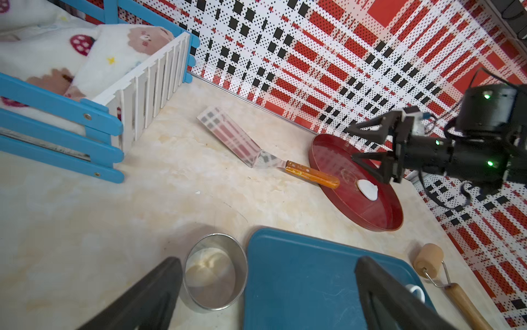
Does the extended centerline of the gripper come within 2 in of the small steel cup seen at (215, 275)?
no
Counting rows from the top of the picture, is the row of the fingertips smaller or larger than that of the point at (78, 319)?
smaller
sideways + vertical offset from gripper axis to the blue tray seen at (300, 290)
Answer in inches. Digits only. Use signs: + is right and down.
+1.8, +6.7
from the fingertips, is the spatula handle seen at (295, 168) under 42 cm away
yes
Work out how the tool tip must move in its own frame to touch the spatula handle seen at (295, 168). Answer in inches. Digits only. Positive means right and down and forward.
+2.5, +4.0, +11.3
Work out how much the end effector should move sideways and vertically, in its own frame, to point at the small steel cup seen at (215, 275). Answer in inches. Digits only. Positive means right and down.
-2.4, +4.8
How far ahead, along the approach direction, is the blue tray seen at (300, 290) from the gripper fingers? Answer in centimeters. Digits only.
8.8
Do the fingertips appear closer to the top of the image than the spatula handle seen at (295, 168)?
no
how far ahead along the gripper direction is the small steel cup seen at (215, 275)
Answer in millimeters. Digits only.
76
